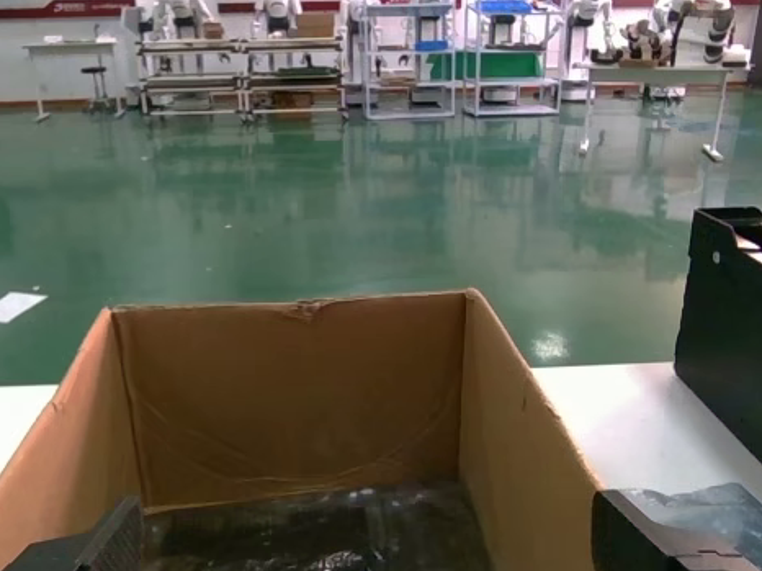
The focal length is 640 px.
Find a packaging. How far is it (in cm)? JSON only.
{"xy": [192, 404], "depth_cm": 43.8}
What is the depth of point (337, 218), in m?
3.499
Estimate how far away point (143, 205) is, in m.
3.809
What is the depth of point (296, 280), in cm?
274.3
